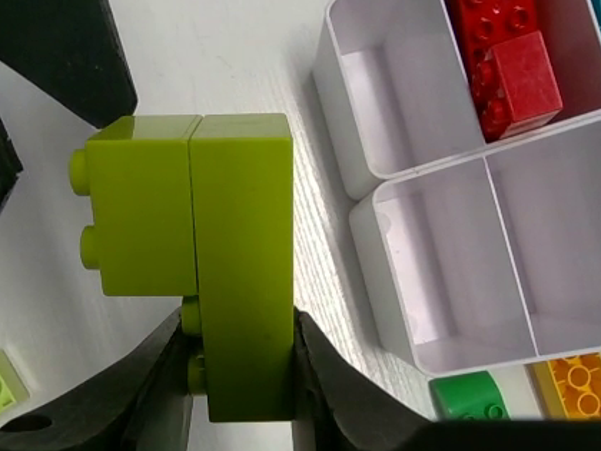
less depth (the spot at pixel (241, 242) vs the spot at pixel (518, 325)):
The spot at pixel (241, 242).
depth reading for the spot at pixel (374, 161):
34.4 centimeters.
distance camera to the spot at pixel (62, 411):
7.8 centimeters.
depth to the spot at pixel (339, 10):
29.2 centimeters.
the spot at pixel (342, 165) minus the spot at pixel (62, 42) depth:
17.6 centimeters.
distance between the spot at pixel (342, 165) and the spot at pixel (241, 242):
23.0 centimeters.
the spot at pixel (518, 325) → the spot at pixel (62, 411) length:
22.2 centimeters.
